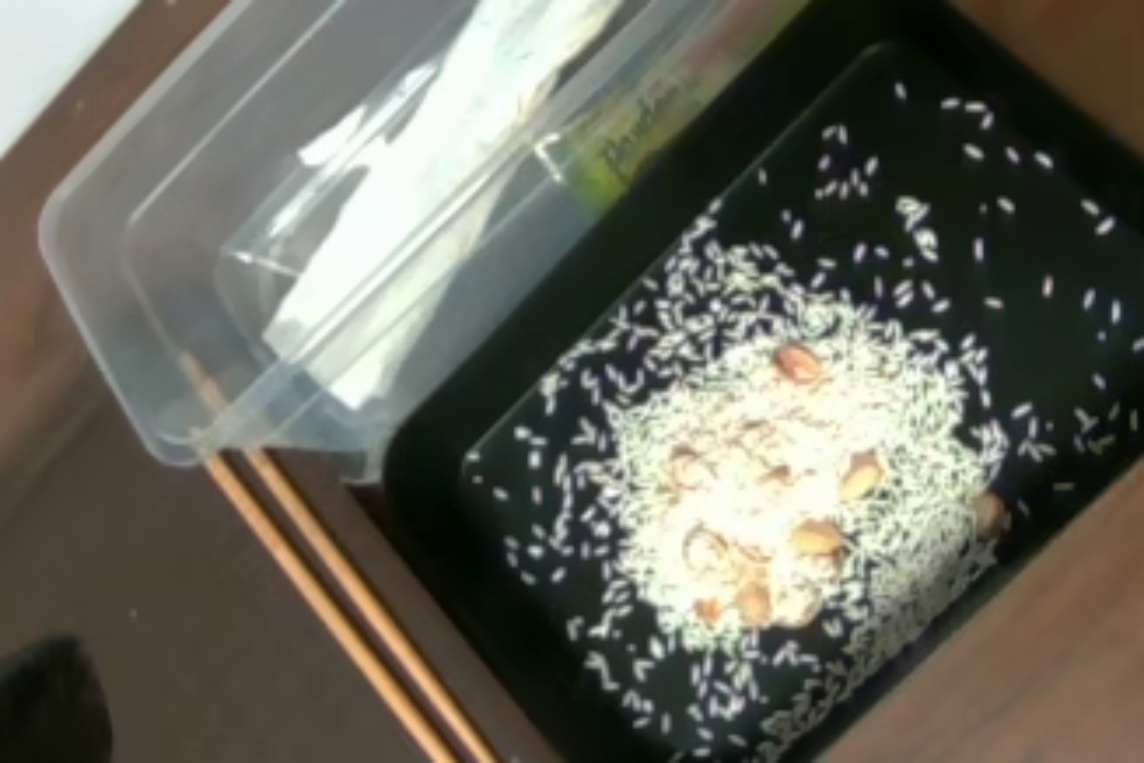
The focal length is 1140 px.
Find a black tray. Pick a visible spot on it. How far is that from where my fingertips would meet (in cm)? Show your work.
Where the fingertips would meet: at (648, 741), depth ≈ 9.5 cm
Black tray: at (1100, 246), depth ≈ 38.7 cm
Ahead = object depth - fingertip depth = 38.7 - 9.5 = 29.2 cm
Right of the fingertips ≈ 15.4 cm
Down from the fingertips ≈ -6.1 cm
Straight-line distance = sqrt(ahead^2 + right^2 + down^2) = sqrt(29.2^2 + 15.4^2 + (-6.1)^2) = 33.6 cm
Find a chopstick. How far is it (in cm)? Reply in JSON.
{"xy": [260, 523], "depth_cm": 48.3}
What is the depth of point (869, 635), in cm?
38.7
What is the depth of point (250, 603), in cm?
48.1
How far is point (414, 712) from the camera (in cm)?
44.0
